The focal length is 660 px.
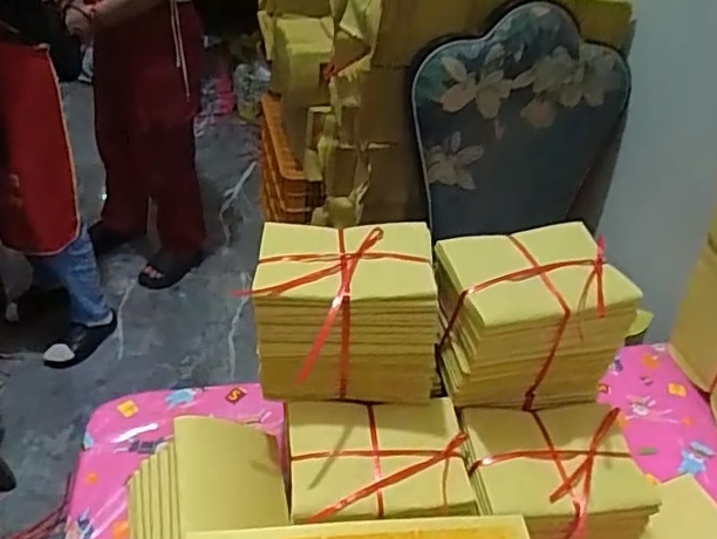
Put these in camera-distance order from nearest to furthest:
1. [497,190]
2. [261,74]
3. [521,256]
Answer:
[521,256]
[497,190]
[261,74]

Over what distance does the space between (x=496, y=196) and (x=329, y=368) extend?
0.81 m

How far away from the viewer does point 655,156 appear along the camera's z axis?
197.0 cm

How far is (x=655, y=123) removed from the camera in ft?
6.25

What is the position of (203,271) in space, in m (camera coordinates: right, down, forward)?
(-0.473, 0.005, 2.005)

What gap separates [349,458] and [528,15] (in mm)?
848

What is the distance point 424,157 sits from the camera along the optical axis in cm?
127.5

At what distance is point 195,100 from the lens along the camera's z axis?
1.86 m

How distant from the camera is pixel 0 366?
1.74m

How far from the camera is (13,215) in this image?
160.7 centimetres

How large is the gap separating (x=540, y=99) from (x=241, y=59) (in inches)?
64.20

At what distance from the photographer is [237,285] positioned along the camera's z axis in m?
2.06

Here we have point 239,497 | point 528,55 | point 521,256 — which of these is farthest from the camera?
point 528,55

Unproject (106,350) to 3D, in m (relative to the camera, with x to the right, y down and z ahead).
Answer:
(-0.712, 0.230, 1.858)

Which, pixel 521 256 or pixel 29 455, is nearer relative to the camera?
pixel 521 256

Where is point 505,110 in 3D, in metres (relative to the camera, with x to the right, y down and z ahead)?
(0.271, -0.292, 1.211)

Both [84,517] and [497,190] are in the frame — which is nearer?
[84,517]

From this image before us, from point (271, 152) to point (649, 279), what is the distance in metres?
1.30

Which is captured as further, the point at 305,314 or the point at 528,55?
the point at 528,55

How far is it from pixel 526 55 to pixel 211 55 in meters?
1.69

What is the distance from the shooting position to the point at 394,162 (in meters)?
1.36

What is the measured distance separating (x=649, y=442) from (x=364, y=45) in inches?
33.49

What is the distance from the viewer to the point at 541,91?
1.20 meters
